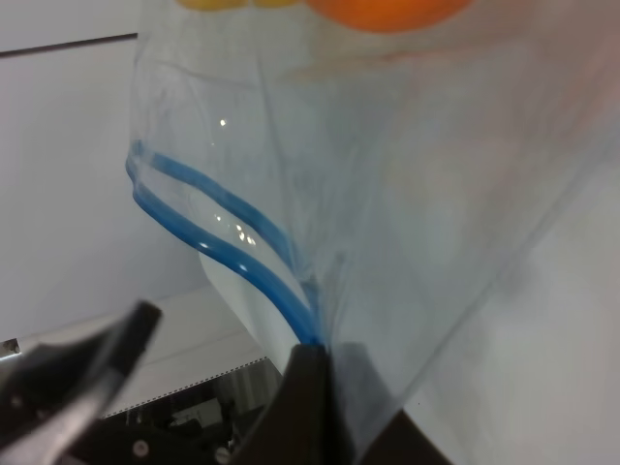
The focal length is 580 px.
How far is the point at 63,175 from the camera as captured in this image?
706 mm

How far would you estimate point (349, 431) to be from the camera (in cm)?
8.7

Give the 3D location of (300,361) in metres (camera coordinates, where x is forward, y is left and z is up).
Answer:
(0.106, 0.001, -0.023)

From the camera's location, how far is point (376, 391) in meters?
0.096

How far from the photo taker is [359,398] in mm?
93

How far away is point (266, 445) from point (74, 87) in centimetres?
65.5

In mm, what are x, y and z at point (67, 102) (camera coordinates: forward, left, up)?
(659, 269, 150)

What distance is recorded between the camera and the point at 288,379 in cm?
9.9

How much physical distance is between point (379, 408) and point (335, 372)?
1.3 cm

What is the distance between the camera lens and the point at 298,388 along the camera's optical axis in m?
0.096

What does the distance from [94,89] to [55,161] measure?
0.328 ft

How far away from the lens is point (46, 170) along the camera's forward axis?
69.4 centimetres

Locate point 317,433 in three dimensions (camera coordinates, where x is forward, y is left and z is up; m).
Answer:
(0.084, -0.001, -0.028)

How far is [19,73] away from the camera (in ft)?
2.053

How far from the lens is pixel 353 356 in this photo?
0.108 m
